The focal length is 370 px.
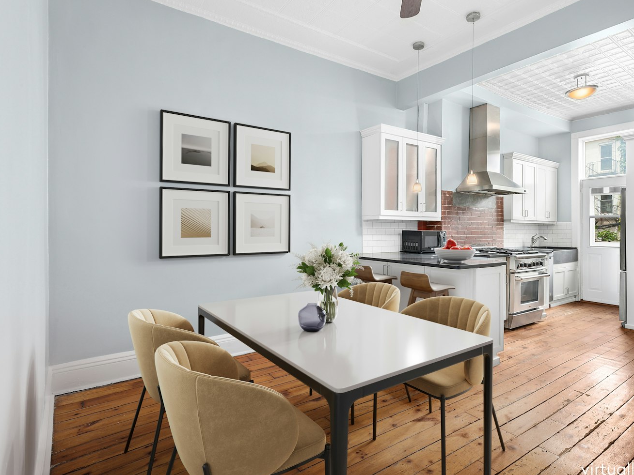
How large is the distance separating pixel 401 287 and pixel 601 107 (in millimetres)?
4733

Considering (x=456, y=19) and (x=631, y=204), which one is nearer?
(x=456, y=19)

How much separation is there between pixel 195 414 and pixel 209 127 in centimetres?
276

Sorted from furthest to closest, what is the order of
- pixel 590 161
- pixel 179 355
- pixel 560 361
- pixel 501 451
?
pixel 590 161
pixel 560 361
pixel 501 451
pixel 179 355

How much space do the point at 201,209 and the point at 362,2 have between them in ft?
7.56

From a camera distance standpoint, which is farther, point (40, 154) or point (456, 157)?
point (456, 157)

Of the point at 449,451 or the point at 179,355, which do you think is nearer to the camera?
the point at 179,355

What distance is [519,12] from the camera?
3233 millimetres

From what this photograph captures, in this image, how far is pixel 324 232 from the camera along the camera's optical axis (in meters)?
4.09

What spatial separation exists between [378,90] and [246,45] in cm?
176

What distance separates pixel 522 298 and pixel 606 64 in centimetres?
292

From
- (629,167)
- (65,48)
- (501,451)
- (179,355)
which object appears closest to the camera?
(179,355)

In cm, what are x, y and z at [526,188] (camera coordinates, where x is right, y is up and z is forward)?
(345, 81, 596)

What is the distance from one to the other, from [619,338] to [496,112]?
10.7 feet

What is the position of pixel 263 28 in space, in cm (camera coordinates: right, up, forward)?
(-51, 204, 360)

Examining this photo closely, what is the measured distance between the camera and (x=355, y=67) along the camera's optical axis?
14.3 feet

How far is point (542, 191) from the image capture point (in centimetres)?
625

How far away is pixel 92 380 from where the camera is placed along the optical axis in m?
2.88

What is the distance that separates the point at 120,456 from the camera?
79.3 inches

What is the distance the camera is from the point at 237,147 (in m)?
3.46

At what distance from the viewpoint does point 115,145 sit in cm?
295

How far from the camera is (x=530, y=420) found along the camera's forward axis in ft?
7.59

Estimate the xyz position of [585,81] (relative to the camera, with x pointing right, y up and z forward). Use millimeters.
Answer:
(3367, 1953, 4501)
